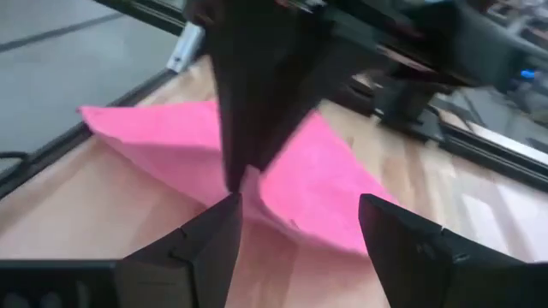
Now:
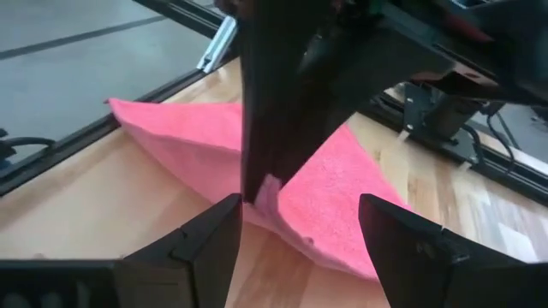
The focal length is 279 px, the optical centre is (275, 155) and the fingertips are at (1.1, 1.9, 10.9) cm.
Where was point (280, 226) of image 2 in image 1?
[265, 214]
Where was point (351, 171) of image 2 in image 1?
[326, 156]
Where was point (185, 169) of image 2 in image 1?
[166, 171]
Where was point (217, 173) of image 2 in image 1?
[198, 171]
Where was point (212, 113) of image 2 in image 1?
[188, 112]
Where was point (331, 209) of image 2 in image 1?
[312, 194]
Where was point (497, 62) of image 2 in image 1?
[434, 53]
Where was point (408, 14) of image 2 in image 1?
[355, 18]
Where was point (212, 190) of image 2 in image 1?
[196, 188]
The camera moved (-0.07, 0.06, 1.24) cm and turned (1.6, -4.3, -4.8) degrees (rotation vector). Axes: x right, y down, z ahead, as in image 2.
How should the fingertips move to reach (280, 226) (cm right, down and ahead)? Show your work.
Same point in image 1: (265, 214)
Lens distortion: small
Corrected for the turn = (265, 214) rotated by (-1.6, 4.3, 4.8) degrees = (281, 222)
Disparity in y = 222 - 226 = -4 px, too small to triangulate
Depth by eye: about 13.1 cm
Right of the camera = (x - centre x) * depth / focal length = (280 - 275) * 13.1 / 279 = 0.2 cm
Down from the camera = (y - centre y) * depth / focal length = (226 - 155) * 13.1 / 279 = 3.3 cm
From the fingertips = (right, down, depth) - fingertips = (0.2, 3.3, 13.1) - (1.1, 1.9, 10.9) = (-0.9, 1.4, 2.2) cm
Between the fingers? no
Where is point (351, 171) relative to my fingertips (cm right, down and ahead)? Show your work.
Same point in image 1: (326, 156)
Lens distortion: small
Corrected for the turn = (326, 156) rotated by (-1.6, 4.3, 4.8) degrees = (347, 169)
Disparity in x = 347 - 351 = -4 px, too small to triangulate
Depth by eye: about 32.5 cm
Right of the camera = (x - centre x) * depth / focal length = (351 - 275) * 32.5 / 279 = 8.9 cm
Down from the camera = (y - centre y) * depth / focal length = (171 - 155) * 32.5 / 279 = 1.9 cm
From the fingertips = (right, down, depth) - fingertips = (8.9, 1.9, 32.5) - (1.1, 1.9, 10.9) = (7.8, 0.0, 21.6) cm
Between the fingers? no
